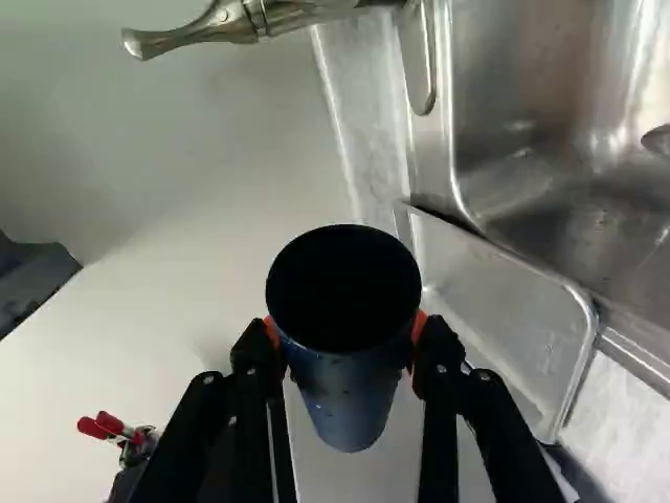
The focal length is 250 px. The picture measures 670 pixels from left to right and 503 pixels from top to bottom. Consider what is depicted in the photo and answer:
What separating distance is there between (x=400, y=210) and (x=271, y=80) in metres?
0.272

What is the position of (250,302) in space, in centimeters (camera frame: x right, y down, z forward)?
(-18.4, 7.7, 49.0)

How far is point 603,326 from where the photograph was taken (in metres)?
0.201

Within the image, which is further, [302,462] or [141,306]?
[141,306]

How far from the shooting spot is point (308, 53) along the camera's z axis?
33.7cm

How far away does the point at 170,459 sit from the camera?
88 mm

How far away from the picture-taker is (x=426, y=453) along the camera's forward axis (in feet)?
0.295

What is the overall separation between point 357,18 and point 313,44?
6.3 centimetres

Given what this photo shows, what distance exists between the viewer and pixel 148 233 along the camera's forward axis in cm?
37.9

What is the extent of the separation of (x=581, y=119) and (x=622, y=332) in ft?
0.853

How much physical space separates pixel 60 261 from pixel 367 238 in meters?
0.462

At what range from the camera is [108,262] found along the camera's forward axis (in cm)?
38.0

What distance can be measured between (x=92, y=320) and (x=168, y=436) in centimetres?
47.5

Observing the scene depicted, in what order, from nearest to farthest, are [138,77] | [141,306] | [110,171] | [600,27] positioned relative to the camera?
[600,27], [138,77], [110,171], [141,306]

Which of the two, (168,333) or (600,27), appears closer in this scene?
(600,27)

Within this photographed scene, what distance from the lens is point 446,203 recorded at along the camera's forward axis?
34.3 cm

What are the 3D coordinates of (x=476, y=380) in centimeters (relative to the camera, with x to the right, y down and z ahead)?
(6.2, 5.6, 12.0)

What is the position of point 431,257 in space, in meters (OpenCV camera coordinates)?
(0.151, -0.010, 0.441)

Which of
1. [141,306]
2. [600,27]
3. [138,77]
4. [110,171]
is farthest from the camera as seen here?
[141,306]

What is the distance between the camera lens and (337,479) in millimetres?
320

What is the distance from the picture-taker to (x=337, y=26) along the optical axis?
0.313 metres

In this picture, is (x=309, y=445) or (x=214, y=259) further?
(x=214, y=259)

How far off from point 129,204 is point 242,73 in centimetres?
24.1
